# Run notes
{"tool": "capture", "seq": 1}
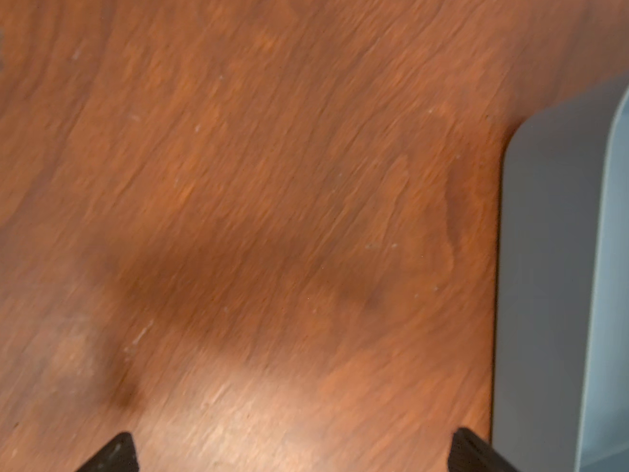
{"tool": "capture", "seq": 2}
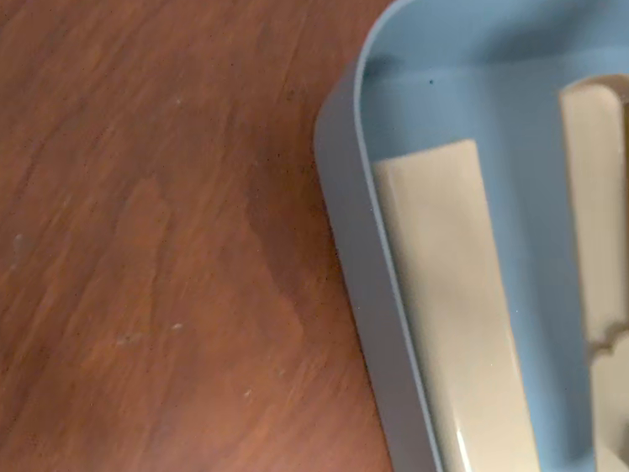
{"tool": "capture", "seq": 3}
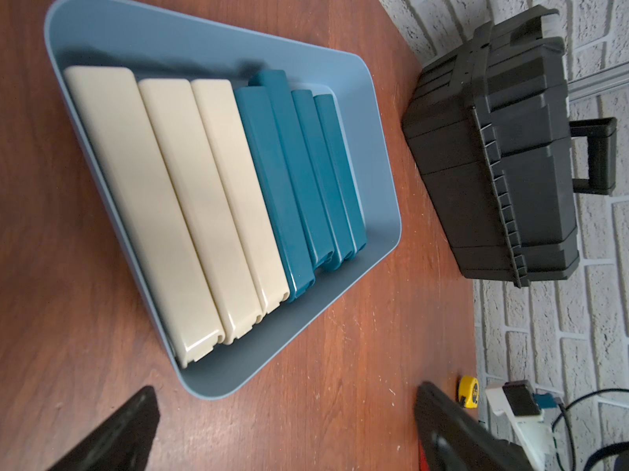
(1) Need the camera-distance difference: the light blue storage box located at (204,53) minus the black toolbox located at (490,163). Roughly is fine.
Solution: approx. -24 cm
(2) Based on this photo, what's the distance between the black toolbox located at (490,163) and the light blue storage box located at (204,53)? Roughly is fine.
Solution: approx. 40 cm
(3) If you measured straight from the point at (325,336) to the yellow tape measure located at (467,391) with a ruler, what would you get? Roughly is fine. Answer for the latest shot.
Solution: approx. 44 cm
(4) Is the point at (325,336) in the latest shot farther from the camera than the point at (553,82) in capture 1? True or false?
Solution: true
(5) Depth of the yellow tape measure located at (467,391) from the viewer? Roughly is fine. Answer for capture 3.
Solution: approx. 54 cm
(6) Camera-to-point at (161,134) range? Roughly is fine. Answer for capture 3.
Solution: approx. 13 cm
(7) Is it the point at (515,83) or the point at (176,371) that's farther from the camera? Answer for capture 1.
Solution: the point at (515,83)
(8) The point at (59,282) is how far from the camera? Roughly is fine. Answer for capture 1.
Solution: approx. 9 cm
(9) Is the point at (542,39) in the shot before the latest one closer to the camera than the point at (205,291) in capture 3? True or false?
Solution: false
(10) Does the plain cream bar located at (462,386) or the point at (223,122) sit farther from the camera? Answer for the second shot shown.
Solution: the point at (223,122)
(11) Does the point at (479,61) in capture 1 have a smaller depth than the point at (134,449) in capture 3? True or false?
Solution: false
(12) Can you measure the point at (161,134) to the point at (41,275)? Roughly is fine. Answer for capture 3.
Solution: approx. 8 cm
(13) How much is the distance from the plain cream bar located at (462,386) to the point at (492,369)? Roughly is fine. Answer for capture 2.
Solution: approx. 1 cm
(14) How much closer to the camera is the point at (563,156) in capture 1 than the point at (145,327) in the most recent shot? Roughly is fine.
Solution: 3 cm
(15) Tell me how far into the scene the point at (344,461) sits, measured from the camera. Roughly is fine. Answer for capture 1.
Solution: approx. 13 cm
